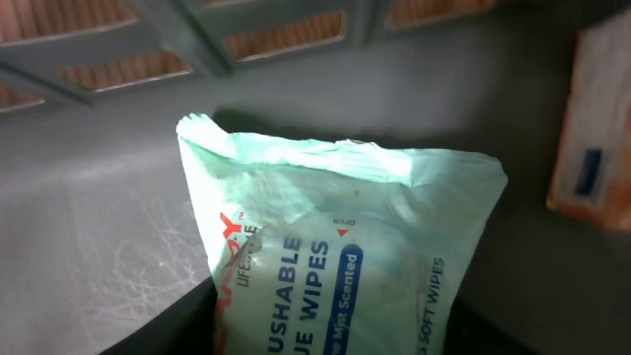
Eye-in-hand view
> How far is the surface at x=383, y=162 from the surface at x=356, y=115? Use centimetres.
About 2.1 centimetres.
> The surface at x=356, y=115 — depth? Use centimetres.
I'd say 9.7 centimetres.
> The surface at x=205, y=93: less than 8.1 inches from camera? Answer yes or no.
Yes.
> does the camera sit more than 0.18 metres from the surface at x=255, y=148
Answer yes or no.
No.
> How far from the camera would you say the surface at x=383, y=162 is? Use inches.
Depth: 3.3 inches.
